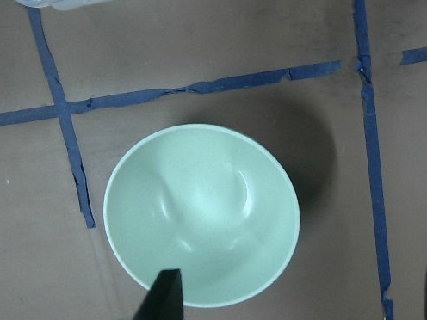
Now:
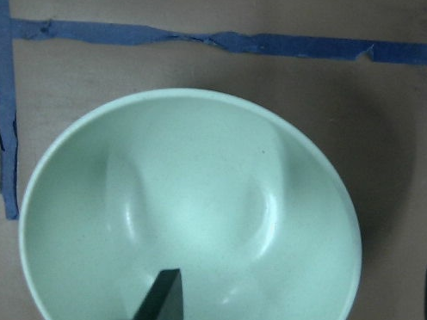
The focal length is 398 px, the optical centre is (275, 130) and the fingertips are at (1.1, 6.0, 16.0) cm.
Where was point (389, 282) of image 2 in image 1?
[340, 216]
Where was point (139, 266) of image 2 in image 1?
[178, 238]
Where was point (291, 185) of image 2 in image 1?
[257, 168]
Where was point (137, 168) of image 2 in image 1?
[162, 177]
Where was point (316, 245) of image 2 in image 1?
[278, 201]
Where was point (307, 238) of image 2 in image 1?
[273, 200]
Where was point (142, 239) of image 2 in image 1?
[175, 221]
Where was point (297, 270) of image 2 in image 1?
[272, 219]
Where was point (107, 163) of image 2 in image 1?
[144, 179]
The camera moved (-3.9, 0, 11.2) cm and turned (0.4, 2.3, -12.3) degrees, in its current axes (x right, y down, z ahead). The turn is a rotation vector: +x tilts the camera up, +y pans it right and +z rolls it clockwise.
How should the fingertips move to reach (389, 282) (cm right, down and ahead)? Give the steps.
In image 1: (340, 216)
Lens distortion: small
Corrected for the turn = (340, 216) rotated by (-0.4, -2.3, 12.3) degrees = (304, 229)
Shift in x = 304 - 389 = -85 px
Pixels from centre = 304 - 275 = 29 px
Depth = (focal length × move right - pixels from centre × move ahead) / shift = (398 × (-3.9) - 29 × 11.2) / (-85) = (-1552.2 - 324.8) / (-85) = -1877 / (-85) = 22.1 cm
Right of the camera = (x - centre x) × depth / focal length = (389 - 275) × 22.1 / 398 = 6.3 cm
Down from the camera = (y - centre y) × depth / focal length = (282 - 130) × 22.1 / 398 = 8.4 cm
Offset = (right, down, depth) - fingertips = (6.3, 8.4, 22.1) - (1.1, 6.0, 16.0) = (5.2, 2.4, 6.1) cm
Between the fingers? no
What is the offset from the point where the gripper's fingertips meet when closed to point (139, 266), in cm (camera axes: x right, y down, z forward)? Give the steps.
In image 1: (178, 238)
Lens distortion: small
Corrected for the turn = (178, 238) rotated by (-0.4, -2.3, 12.3) degrees = (139, 217)
Shift in y = 217 - 266 = -49 px
Pixels from centre = 217 - 130 = 87 px
Depth = (focal length × move down - pixels from centre × move ahead) / shift = (398 × 0 - 87 × 11.2) / (-49) = (0 - 974.4) / (-49) = -974.4 / (-49) = 19.9 cm
Right of the camera = (x - centre x) × depth / focal length = (139 - 275) × 19.9 / 398 = -6.8 cm
Down from the camera = (y - centre y) × depth / focal length = (266 - 130) × 19.9 / 398 = 6.8 cm
Offset = (right, down, depth) - fingertips = (-6.8, 6.8, 19.9) - (1.1, 6.0, 16.0) = (-7.9, 0.8, 3.9) cm
Between the fingers? no
